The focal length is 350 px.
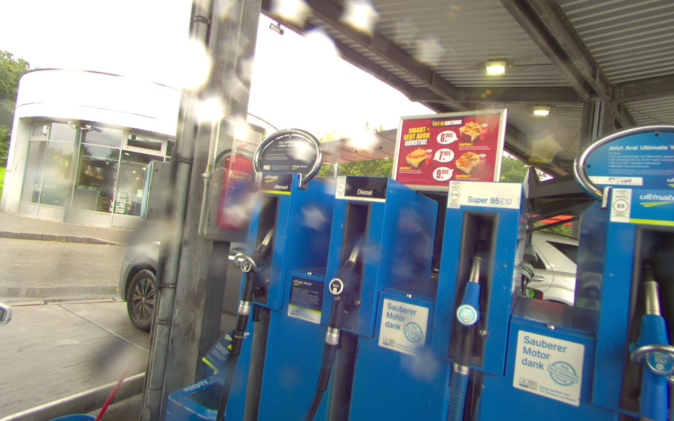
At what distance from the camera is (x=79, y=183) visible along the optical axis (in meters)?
13.1

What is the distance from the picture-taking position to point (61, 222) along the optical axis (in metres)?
12.8

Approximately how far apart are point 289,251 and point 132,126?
1270cm

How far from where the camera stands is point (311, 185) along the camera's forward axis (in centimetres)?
138

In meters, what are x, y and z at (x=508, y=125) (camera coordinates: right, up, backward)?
(0.59, 0.32, -1.21)

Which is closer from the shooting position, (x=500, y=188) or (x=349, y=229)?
(x=500, y=188)

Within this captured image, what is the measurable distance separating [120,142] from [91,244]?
8353 millimetres

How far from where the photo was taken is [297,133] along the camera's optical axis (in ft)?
4.69

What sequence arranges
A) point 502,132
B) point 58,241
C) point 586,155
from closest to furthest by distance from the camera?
point 502,132 < point 586,155 < point 58,241

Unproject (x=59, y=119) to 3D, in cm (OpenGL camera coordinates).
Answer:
(-1060, 366, -1317)

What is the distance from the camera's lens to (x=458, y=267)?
7.43 feet

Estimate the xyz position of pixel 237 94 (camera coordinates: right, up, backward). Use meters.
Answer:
(-0.57, 0.68, -1.94)

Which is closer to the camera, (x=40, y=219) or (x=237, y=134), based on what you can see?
(x=237, y=134)

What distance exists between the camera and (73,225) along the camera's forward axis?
1193cm

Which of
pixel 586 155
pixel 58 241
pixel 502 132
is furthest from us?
pixel 58 241

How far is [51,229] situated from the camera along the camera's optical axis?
10014mm

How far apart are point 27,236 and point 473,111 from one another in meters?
11.4

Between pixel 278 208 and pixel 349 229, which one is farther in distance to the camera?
pixel 349 229

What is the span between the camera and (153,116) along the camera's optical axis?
13.0 m

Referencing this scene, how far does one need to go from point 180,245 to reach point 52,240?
799cm

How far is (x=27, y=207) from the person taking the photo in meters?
13.6

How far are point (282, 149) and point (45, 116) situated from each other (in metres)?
15.8

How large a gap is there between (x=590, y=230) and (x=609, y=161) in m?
7.69
